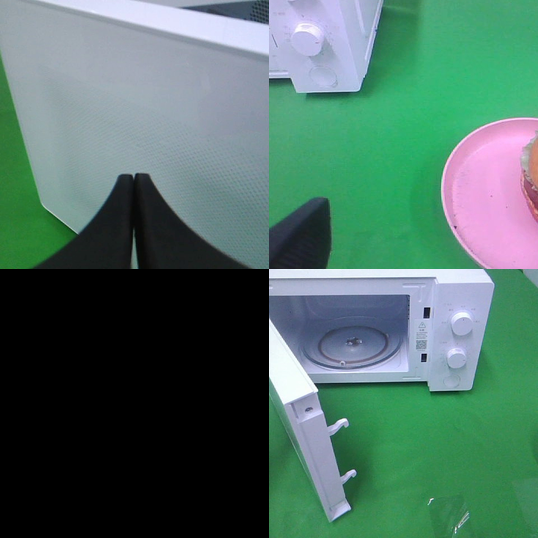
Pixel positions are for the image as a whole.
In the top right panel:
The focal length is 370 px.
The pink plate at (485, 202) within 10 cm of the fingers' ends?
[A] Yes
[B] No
[B] No
